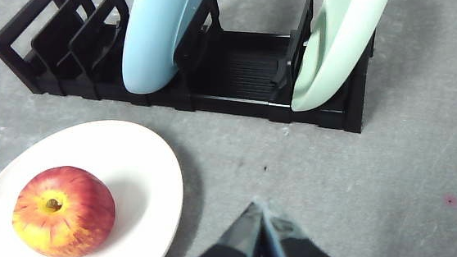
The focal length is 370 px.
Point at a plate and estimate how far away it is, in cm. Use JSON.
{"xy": [137, 164], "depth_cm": 36.5}
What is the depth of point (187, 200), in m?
0.348
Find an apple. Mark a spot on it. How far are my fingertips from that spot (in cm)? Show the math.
Where the fingertips would meet: at (262, 210), depth ≈ 13.4 cm
Apple: at (64, 209), depth ≈ 28.1 cm
Ahead = object depth − fingertip depth = 28.1 − 13.4 = 14.7 cm
Right of the fingertips ≈ -15.0 cm
Down from the fingertips ≈ 2.8 cm
Straight-line distance = √(ahead² + right² + down²) = √(14.7² + (-15.0)² + 2.8²) = 21.2 cm
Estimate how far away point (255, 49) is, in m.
0.448
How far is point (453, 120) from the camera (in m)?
0.352
